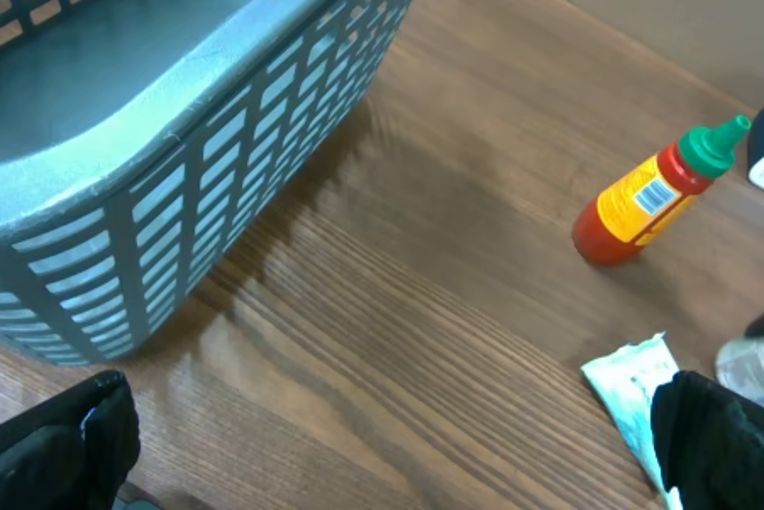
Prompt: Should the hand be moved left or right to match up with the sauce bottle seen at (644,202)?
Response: right

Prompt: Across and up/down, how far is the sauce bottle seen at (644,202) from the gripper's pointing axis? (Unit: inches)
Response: right by 7.6 inches, down by 4.7 inches

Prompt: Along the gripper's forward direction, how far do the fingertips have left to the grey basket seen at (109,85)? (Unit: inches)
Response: 14.1 inches

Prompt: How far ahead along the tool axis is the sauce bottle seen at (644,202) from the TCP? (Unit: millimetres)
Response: 328 millimetres

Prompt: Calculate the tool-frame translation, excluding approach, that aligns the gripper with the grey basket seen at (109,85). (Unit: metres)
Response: left by 0.233 metres, down by 0.033 metres

